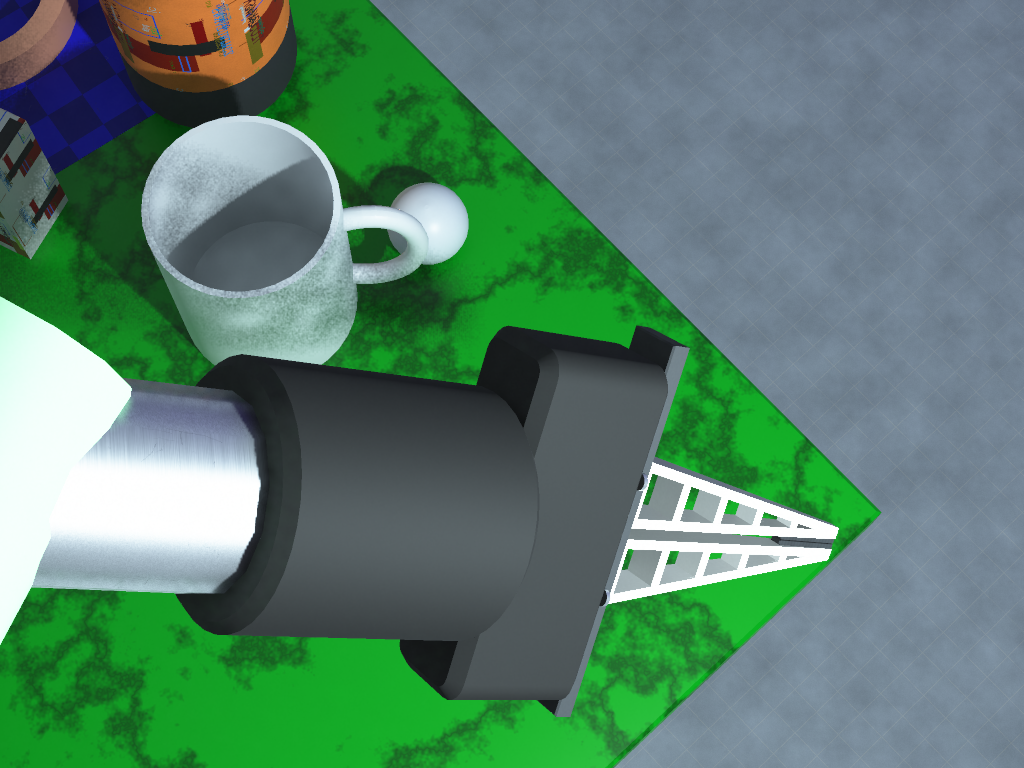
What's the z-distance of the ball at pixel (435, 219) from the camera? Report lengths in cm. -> 85.7 centimetres
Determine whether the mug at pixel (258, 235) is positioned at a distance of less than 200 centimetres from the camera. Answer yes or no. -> yes
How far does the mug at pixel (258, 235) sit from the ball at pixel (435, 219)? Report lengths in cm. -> 9.5 centimetres
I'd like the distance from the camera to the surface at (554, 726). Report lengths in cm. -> 82.2 centimetres
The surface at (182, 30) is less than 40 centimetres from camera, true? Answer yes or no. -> no
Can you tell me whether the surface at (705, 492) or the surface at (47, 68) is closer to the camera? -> the surface at (705, 492)
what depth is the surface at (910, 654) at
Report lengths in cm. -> 170.9 centimetres
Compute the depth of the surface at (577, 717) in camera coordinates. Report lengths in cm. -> 82.3 centimetres
